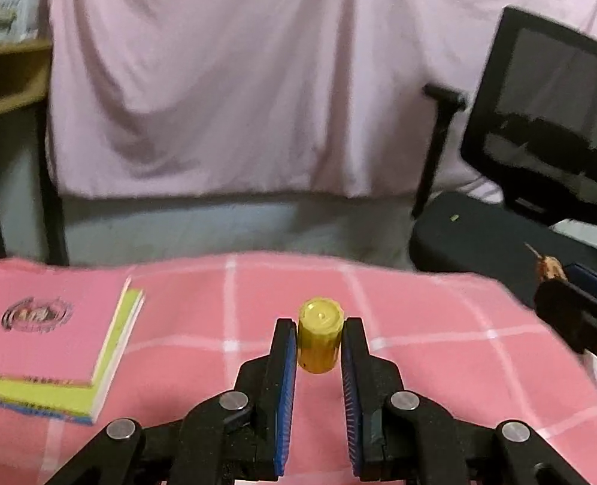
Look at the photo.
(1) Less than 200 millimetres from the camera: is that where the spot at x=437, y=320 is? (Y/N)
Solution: N
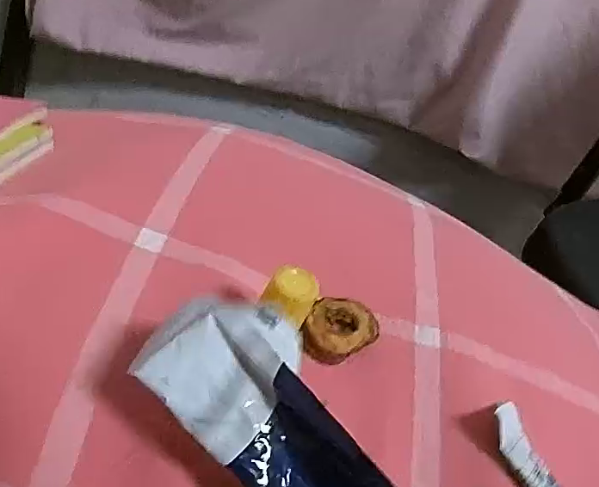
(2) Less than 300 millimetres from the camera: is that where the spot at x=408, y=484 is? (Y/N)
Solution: Y
